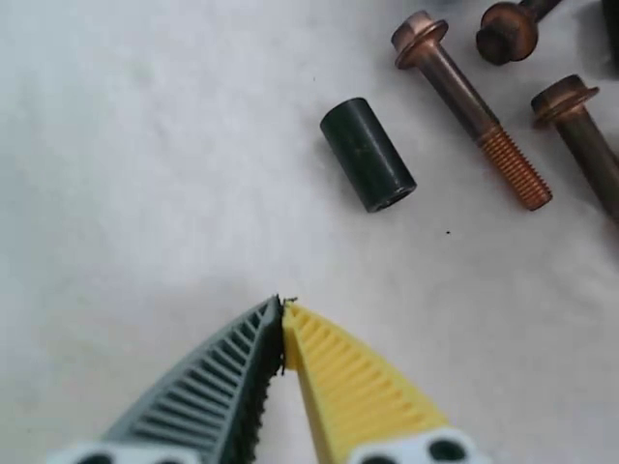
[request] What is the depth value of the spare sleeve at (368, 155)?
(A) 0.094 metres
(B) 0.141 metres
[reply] B
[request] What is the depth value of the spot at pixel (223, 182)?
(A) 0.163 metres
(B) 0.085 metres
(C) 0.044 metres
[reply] A
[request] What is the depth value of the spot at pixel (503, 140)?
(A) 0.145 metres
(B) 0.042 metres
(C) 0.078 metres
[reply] A
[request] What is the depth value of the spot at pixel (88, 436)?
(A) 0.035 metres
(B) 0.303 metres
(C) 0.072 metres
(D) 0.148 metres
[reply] D
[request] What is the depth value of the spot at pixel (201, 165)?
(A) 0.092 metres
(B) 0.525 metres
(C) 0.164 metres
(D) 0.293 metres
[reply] C
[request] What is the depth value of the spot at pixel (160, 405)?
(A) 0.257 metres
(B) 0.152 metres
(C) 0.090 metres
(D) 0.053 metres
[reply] C
